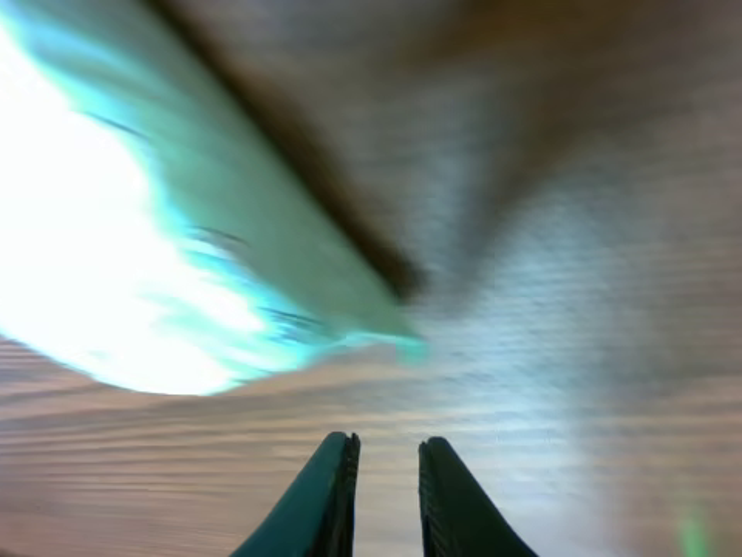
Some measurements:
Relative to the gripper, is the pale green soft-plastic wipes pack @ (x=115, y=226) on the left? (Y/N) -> Y
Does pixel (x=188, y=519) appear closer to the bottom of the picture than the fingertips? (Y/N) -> Y
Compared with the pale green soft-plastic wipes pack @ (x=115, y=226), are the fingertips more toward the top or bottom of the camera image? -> bottom
